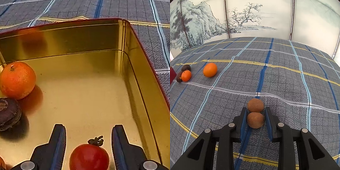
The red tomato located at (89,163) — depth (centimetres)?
12.3

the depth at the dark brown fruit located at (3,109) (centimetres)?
16.3

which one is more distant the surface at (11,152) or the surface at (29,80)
surface at (29,80)

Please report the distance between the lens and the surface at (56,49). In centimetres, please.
23.1

